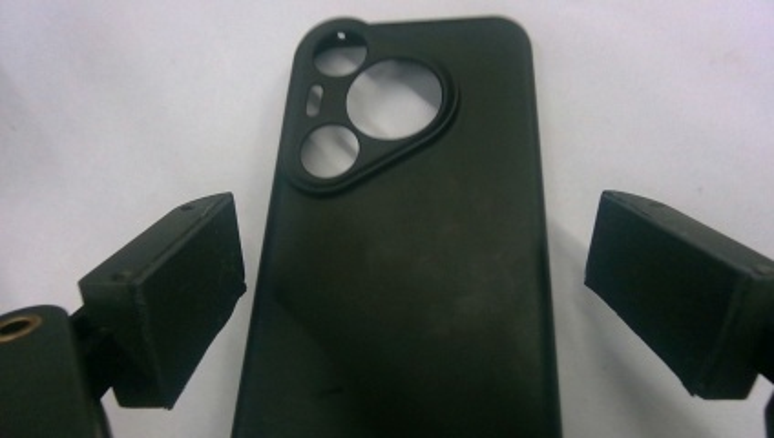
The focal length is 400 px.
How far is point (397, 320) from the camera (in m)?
0.095
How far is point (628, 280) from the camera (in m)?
0.079
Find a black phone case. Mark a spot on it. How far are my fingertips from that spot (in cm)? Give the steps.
Where the fingertips would meet: pixel (417, 241), depth ≈ 11.2 cm
Black phone case: pixel (402, 340), depth ≈ 9.4 cm
Forward = object depth - fingertip depth = 9.4 - 11.2 = -1.8 cm
Right of the fingertips ≈ -0.5 cm
Down from the fingertips ≈ 2.2 cm
Straight-line distance = √(forward² + right² + down²) = √((-1.8)² + (-0.5)² + 2.2²) = 2.9 cm
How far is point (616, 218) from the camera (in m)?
0.081
